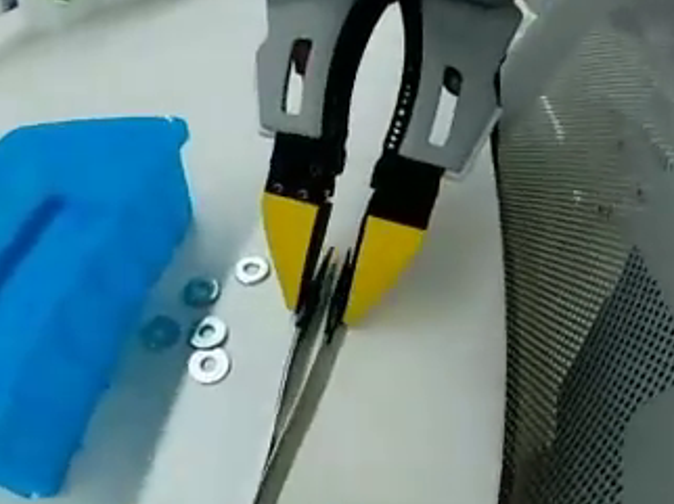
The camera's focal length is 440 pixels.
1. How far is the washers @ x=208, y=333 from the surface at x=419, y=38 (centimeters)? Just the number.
13
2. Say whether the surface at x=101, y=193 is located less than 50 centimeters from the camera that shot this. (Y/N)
Y
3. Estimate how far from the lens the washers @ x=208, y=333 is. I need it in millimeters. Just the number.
169
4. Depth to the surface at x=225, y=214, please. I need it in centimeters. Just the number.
22
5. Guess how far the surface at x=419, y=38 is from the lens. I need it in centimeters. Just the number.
13
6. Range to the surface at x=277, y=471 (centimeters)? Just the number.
13
